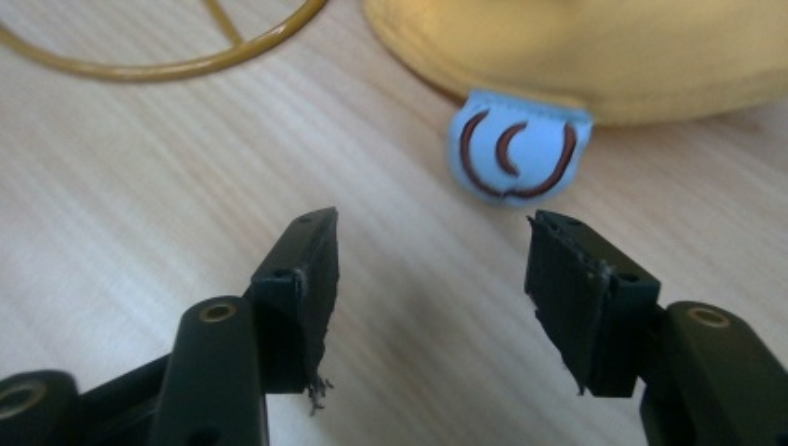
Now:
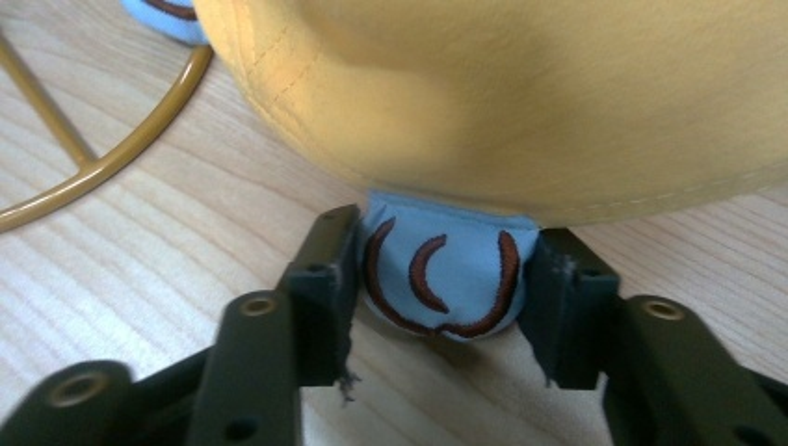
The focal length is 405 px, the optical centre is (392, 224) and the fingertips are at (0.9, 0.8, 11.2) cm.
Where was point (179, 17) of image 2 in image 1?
out of view
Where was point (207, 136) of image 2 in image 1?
[327, 40]
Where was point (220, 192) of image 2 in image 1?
[336, 81]
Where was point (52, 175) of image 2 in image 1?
[209, 47]
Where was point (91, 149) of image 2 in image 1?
[241, 34]
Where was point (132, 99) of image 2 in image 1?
[271, 5]
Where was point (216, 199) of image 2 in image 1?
[333, 86]
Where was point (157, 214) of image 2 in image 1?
[290, 90]
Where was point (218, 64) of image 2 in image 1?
out of view
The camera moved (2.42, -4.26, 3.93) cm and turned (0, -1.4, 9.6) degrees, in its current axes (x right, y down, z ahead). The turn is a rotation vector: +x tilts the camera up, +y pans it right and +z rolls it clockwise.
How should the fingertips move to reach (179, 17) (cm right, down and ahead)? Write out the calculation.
In image 1: out of view, so can't triangulate
Depth ≈ 12.8 cm
Right of the camera = (x − centre x) × depth ÷ focal length = (179 − 392) × 12.8 ÷ 405 = -6.7 cm
Down from the camera = (y − centre y) × depth ÷ focal length = (17 − 224) × 12.8 ÷ 405 = -6.5 cm
Offset = (right, down, depth) − fingertips = (-6.7, -6.5, 12.8) − (0.9, 0.8, 11.2) = (-7.6, -7.3, 1.6) cm
Between the fingers? no
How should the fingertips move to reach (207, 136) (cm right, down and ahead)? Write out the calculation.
In image 1: (327, 40)
Lens distortion: small
Corrected for the turn = (327, 40) rotated by (0, 1.4, -9.6) degrees = (307, 53)
Shift in x = 307 − 207 = 100 px
Pixels from centre = 307 − 392 = -85 px
Depth = (focal length × move right − pixels from centre × move ahead) ÷ shift = (405 × 2.42 − (-85) × 3.93) ÷ 100 = (980.1 − (-334.05)) ÷ 100 = 1314.15 ÷ 100 = 13.1 cm
Right of the camera = (x − centre x) × depth ÷ focal length = (207 − 392) × 13.1 ÷ 405 = -6.0 cm
Down from the camera = (y − centre y) × depth ÷ focal length = (136 − 224) × 13.1 ÷ 405 = -2.8 cm
Offset = (right, down, depth) − fingertips = (-6.0, -2.8, 13.1) − (0.9, 0.8, 11.2) = (-6.9, -3.6, 1.9) cm
Between the fingers? no
